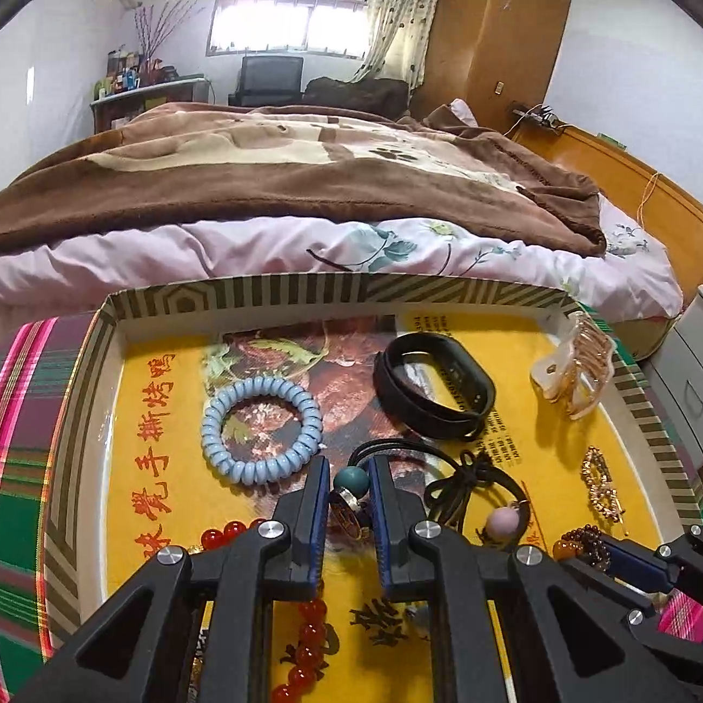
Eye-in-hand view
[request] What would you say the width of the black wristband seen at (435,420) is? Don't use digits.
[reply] Sixty-one millimetres.
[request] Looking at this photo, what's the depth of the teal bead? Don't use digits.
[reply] One hundred twelve millimetres.
